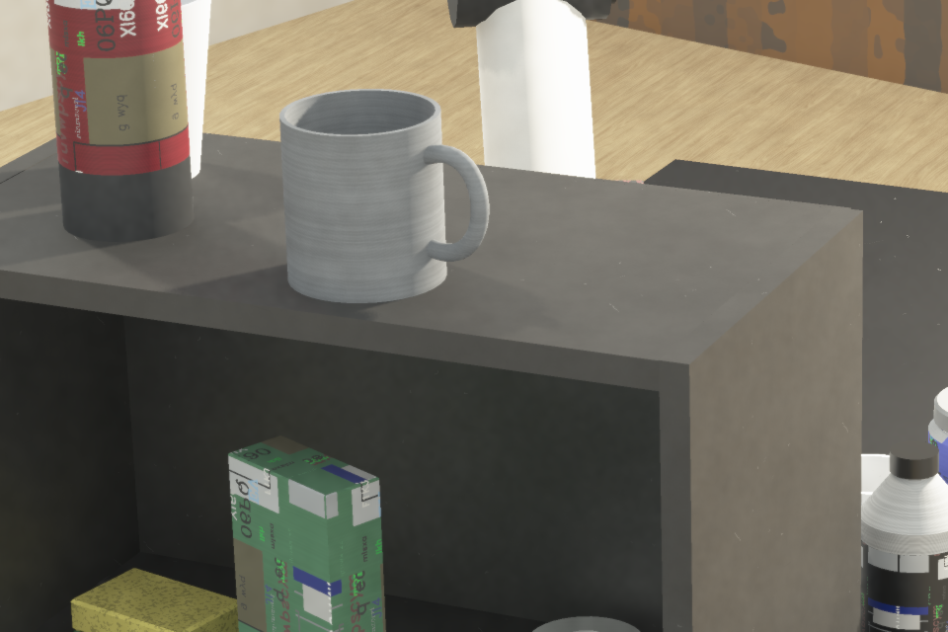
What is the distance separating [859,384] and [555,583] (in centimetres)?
25.8

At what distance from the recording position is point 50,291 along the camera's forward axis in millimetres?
2002

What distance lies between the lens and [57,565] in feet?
7.47

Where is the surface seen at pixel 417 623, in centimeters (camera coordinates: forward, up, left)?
(225.1, -19.3, 3.6)

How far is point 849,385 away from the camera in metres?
2.08

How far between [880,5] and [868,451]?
3.85 meters

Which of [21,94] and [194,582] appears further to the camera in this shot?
[21,94]

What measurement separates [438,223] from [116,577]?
0.43 metres

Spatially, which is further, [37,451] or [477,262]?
[37,451]

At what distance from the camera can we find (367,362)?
2.24 m

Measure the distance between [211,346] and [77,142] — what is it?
284 mm

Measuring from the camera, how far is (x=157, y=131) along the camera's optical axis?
203.6 cm

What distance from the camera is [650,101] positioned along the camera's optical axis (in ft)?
20.59

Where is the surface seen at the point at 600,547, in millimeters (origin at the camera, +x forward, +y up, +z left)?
(2212, -143, -78)

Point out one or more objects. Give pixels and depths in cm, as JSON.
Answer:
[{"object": "bottle", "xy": [906, 545], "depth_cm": 216.7}]

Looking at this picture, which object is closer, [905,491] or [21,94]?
[905,491]

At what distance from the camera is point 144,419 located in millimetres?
2332

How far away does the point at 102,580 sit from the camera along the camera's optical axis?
7.640 feet
